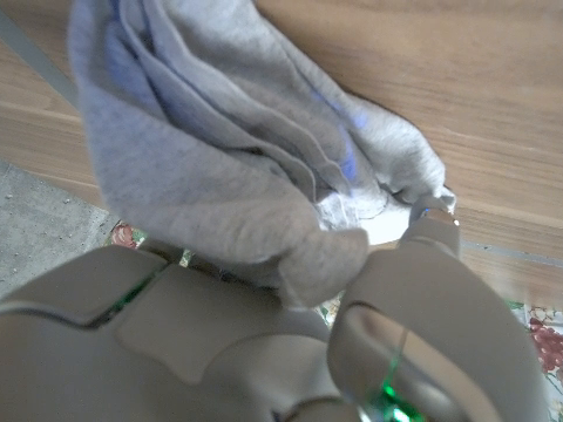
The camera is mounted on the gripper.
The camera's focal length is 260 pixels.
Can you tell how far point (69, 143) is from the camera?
It's about 23.6 cm away.
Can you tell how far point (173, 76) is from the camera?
It's about 9.4 cm away.
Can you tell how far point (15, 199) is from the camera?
It's about 36.5 cm away.
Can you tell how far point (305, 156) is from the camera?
It's about 11.5 cm away.
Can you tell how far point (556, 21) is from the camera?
It's about 7.3 cm away.
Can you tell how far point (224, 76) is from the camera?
It's about 9.5 cm away.
